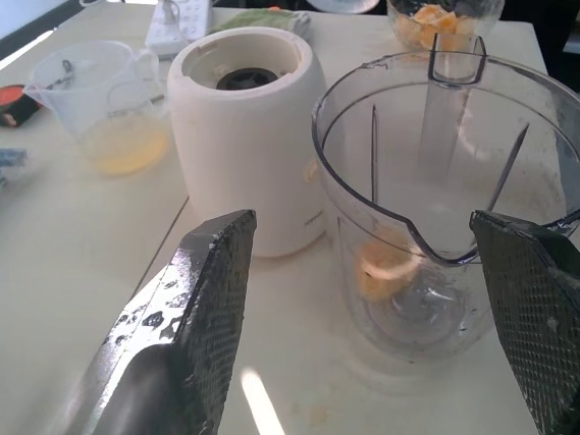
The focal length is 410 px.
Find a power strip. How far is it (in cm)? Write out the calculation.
Position in the image: (164, 40)
Edge pixels: (149, 29), (211, 22)
Apparent span = sqrt((211 - 149)^2 + (29 - 22)^2) = 62 px
True span ≈ 9.3 cm
Depth = focal length * true span / apparent span = 410 * 9.3 / 62 = 61.5 cm
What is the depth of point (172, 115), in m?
0.284
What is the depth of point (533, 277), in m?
0.072
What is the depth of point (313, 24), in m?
0.665
